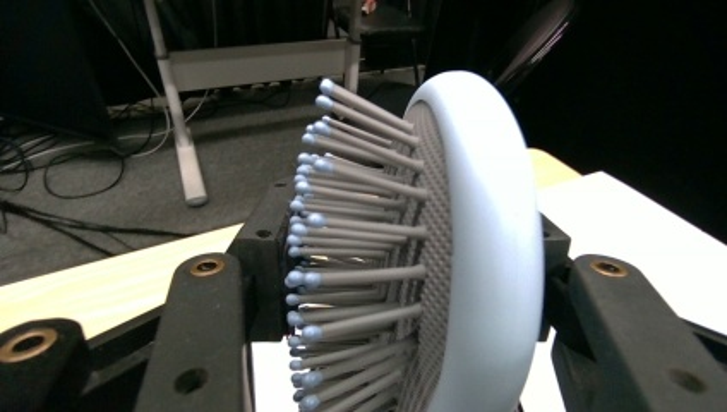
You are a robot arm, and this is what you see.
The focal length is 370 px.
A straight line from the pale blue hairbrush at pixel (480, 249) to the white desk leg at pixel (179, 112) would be 154.8 cm long.
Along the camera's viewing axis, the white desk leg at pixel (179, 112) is 139.1 cm out.
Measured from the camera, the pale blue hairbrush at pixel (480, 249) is 6.4 cm away.
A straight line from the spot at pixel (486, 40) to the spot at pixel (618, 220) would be 96.0 cm long.
